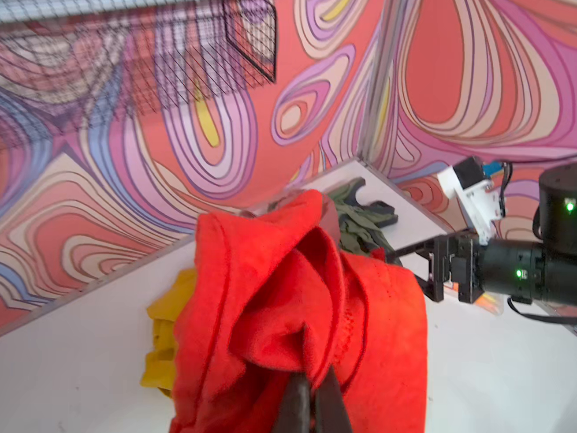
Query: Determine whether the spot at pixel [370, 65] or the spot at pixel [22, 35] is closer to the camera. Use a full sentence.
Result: Of the spot at pixel [370, 65] and the spot at pixel [22, 35], the one in front from the camera's view is the spot at pixel [22, 35].
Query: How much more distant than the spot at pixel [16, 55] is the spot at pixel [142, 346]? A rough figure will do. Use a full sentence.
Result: The depth offset of the spot at pixel [142, 346] relative to the spot at pixel [16, 55] is 143 millimeters.
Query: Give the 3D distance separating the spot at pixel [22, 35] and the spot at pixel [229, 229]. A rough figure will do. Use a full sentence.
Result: The distance separating the spot at pixel [22, 35] and the spot at pixel [229, 229] is roughly 487 millimeters.
